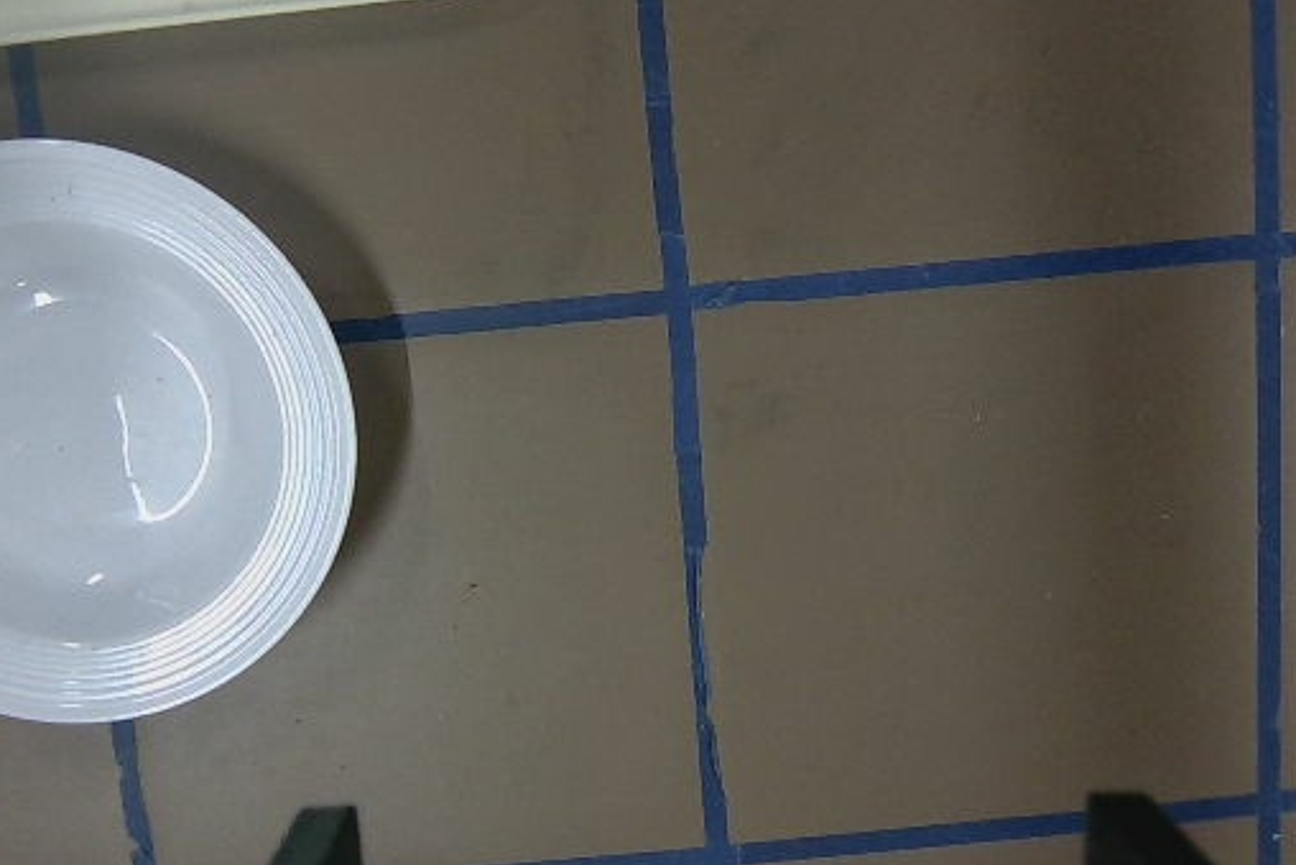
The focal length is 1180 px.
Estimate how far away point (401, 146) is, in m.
0.462
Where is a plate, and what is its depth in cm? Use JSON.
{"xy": [80, 422], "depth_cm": 47.0}
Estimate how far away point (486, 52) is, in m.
0.457
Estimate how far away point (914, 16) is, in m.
0.459
